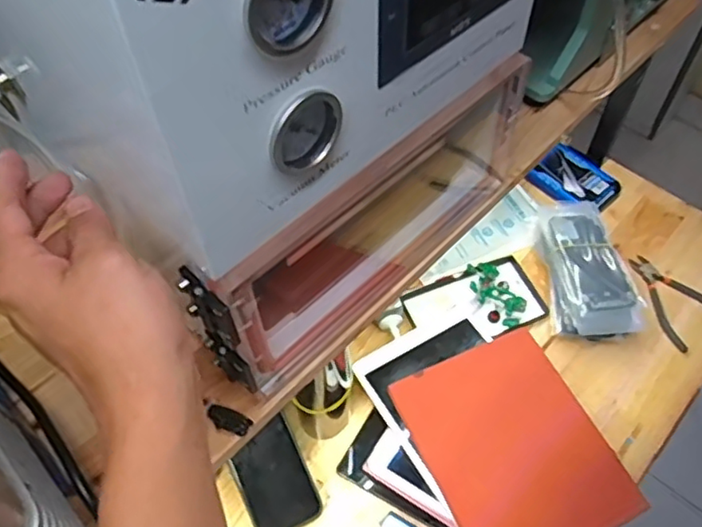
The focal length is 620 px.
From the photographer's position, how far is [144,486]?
257 mm

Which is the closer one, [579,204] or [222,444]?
[222,444]

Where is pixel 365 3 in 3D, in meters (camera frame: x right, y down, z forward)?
(0.007, -0.119, 0.288)

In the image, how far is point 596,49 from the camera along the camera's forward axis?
61.4cm

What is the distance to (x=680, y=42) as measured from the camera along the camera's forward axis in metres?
1.63

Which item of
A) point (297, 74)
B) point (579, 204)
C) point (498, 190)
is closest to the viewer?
point (297, 74)

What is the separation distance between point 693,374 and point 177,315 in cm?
69.7

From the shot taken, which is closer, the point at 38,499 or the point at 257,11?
the point at 257,11

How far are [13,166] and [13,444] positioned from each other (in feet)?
0.51

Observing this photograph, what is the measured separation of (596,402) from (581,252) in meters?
0.20

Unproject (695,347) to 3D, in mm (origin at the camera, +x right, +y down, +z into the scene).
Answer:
(445, 109, 764)

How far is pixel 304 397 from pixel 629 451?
0.38 m

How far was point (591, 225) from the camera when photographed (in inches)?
32.36

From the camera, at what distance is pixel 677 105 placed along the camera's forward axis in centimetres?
180.5

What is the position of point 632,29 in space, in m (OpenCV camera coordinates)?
(0.316, -0.261, 0.674)

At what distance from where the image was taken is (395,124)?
37.0 cm

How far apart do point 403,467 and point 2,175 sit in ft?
1.66

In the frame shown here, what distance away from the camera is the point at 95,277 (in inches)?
10.85

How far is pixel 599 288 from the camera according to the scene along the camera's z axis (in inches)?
30.08

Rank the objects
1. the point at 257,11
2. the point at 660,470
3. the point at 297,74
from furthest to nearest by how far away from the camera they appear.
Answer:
the point at 660,470
the point at 297,74
the point at 257,11

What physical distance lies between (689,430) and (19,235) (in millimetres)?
2215

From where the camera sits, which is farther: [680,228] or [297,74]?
[680,228]

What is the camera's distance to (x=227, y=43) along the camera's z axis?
24.4 centimetres
